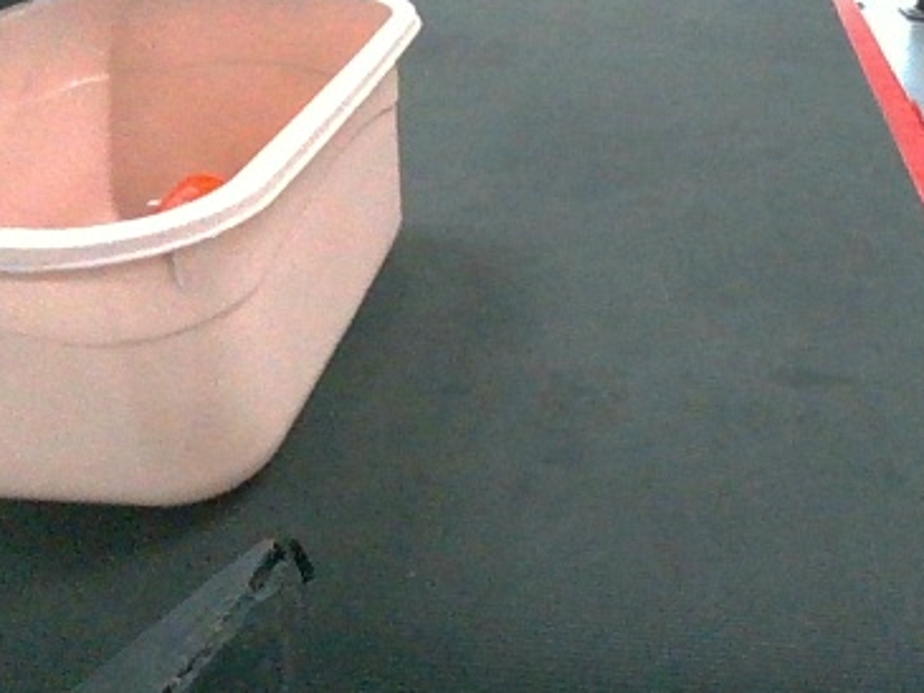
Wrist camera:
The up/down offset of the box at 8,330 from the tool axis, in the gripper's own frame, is 11 cm down.
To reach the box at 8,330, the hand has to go left.
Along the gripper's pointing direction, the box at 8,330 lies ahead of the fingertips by 23 cm.
